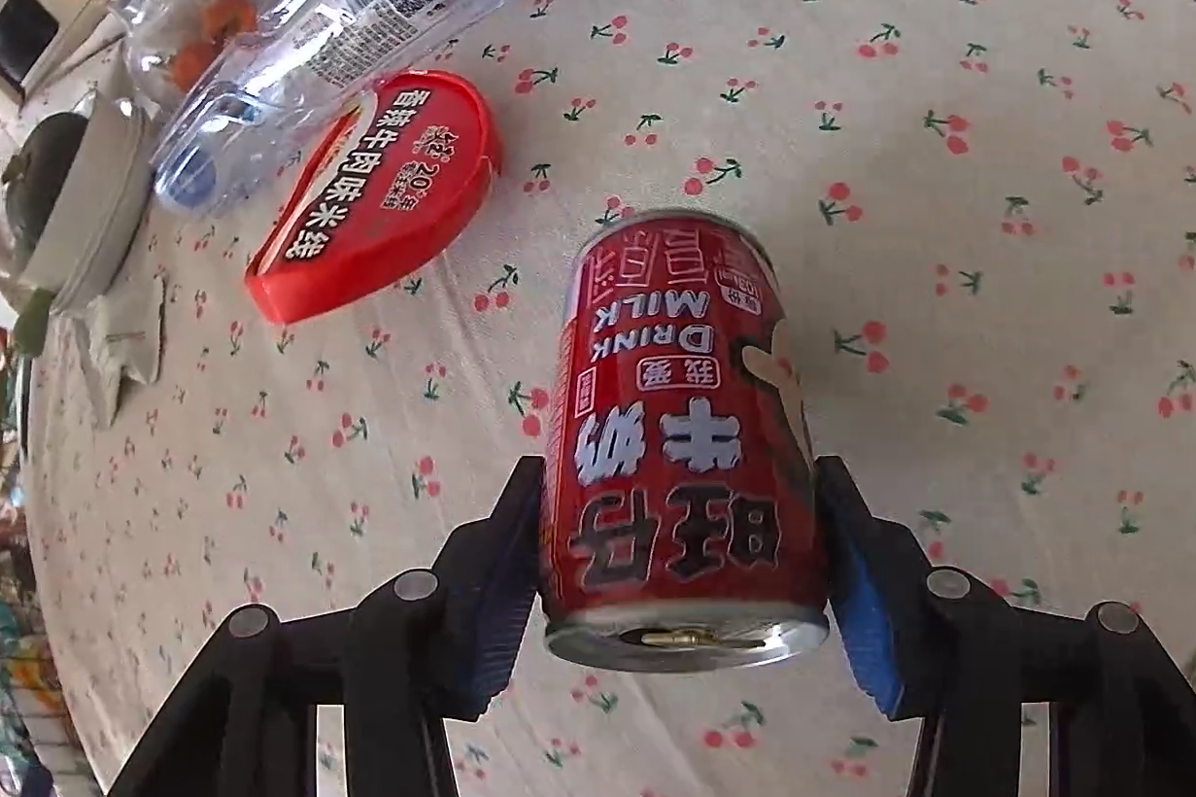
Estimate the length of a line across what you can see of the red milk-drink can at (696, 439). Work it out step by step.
Physical span ≈ 4.4 cm
Opposite edges: (548, 449), (806, 432)
Span in pixels = sqrt((806 - 548)^2 + (449 - 432)^2) = 259 px
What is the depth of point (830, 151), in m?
0.17
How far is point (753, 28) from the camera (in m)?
0.19
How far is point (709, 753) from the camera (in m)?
0.13
